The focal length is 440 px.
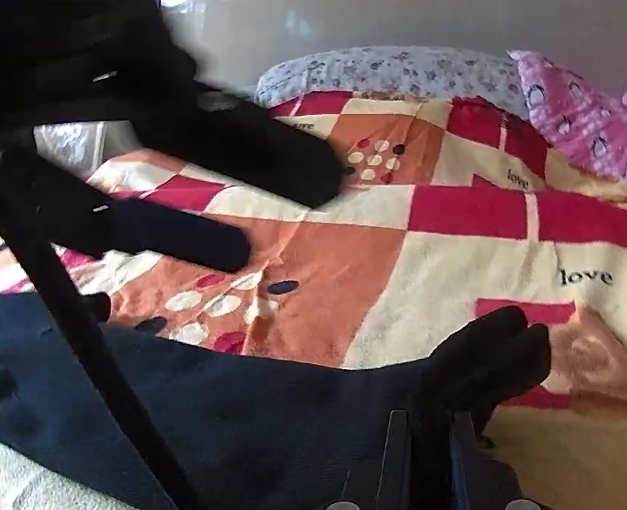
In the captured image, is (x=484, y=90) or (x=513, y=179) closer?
(x=513, y=179)

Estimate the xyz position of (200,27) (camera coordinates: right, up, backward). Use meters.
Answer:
(-0.500, 0.912, -1.591)

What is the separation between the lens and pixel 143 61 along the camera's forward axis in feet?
0.27

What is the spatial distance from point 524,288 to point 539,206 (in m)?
0.13

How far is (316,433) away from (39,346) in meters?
0.20

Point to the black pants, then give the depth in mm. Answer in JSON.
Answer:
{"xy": [244, 414], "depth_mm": 199}

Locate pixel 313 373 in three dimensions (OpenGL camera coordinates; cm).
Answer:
(-0.1, -6.1, -22.5)

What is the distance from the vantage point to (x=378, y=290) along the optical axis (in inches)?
14.68

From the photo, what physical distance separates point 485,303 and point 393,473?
282 mm

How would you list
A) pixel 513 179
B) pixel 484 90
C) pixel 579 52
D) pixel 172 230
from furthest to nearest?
1. pixel 579 52
2. pixel 484 90
3. pixel 513 179
4. pixel 172 230

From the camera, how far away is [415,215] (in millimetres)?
466

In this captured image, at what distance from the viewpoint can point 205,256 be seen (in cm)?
16.1

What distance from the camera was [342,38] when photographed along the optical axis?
1441 millimetres

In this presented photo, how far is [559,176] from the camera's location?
3.042 feet

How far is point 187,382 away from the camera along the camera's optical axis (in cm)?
22.4

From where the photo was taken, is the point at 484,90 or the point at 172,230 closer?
the point at 172,230

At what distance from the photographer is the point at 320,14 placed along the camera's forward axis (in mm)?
1441

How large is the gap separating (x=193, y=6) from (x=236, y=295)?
1.66m
